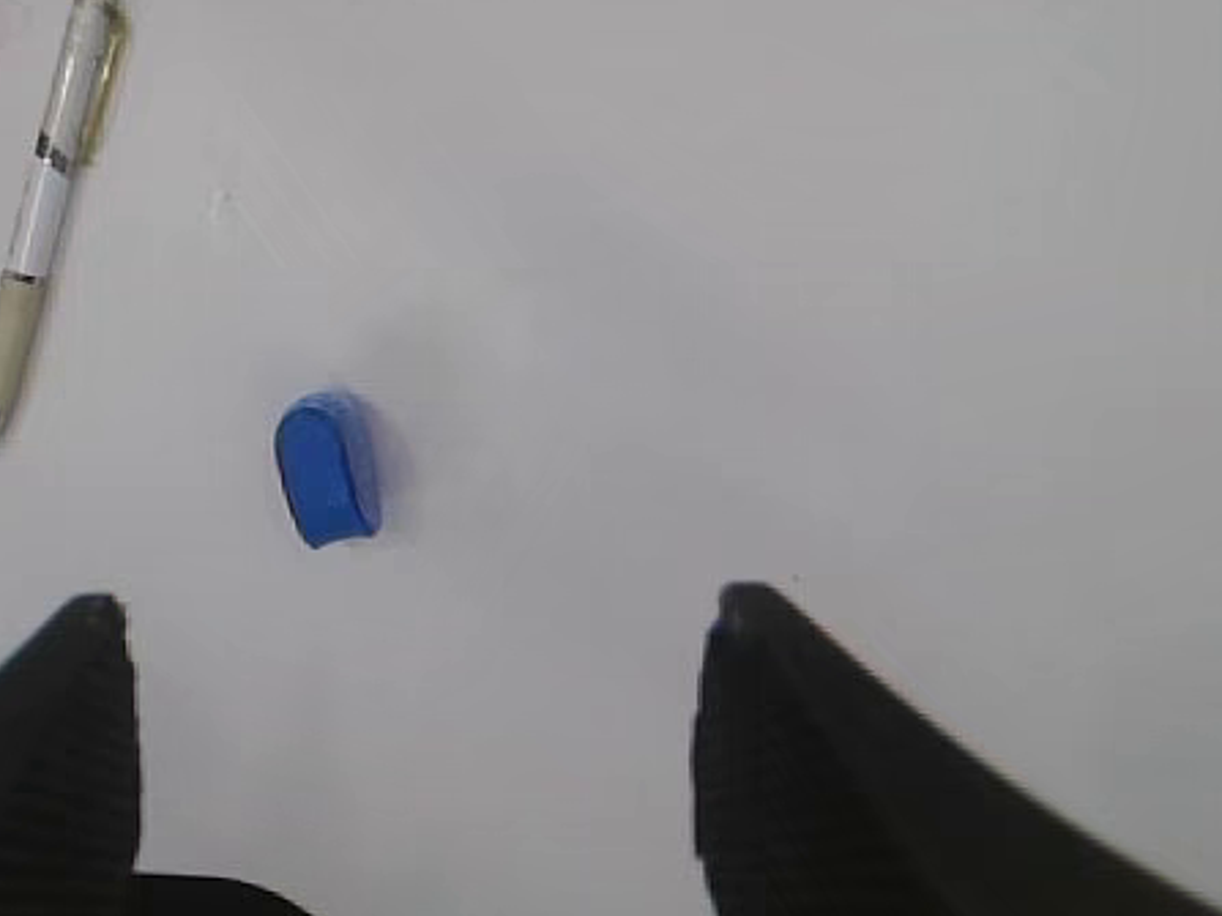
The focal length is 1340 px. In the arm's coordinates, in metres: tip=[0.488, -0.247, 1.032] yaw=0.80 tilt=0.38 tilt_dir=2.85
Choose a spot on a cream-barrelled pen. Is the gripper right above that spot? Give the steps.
Cream-barrelled pen: at (66, 146)
Spot straight below the gripper: (552, 356)
Offset right in the image ≈ -0.136 m
Offset up in the image ≈ 0.058 m
Image right, in the arm's axes = (cos(yaw), sin(yaw)) = (cos(0.80), sin(0.80)) = (0.697, 0.717)
Image up, in the arm's axes = (-sin(yaw), cos(yaw)) = (-0.717, 0.697)
Move = offset right * image right + offset up * image up = -0.136 * (0.697, 0.717) + 0.058 * (-0.717, 0.697) = (-0.136, -0.057) m
Goal = tip + move = (0.488, -0.247) + (-0.136, -0.057) = (0.352, -0.304) m
Length of the move = sqrt((-0.136)^2 + (-0.057)^2) = 0.147 m
Lined up (within 0.02 m)? 0.147 >= 0.02, so no
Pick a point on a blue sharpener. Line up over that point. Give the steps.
Blue sharpener: at (326, 479)
Spot straight below the gripper: (552, 356)
Offset right in the image ≈ -0.055 m
Offset up in the image ≈ -0.028 m
Image right, in the arm's axes = (cos(yaw), sin(yaw)) = (cos(0.80), sin(0.80)) = (0.697, 0.717)
Image up, in the arm's axes = (-sin(yaw), cos(yaw)) = (-0.717, 0.697)
Move = offset right * image right + offset up * image up = -0.055 * (0.697, 0.717) + (-0.028) * (-0.717, 0.697) = (-0.018, -0.059) m
Goal = tip + move = (0.488, -0.247) + (-0.018, -0.059) = (0.470, -0.306) m
Length of the move = sqrt((-0.018)^2 + (-0.059)^2) = 0.062 m
Lined up to begin with (within 0.02 m)? 0.062 >= 0.02, so no
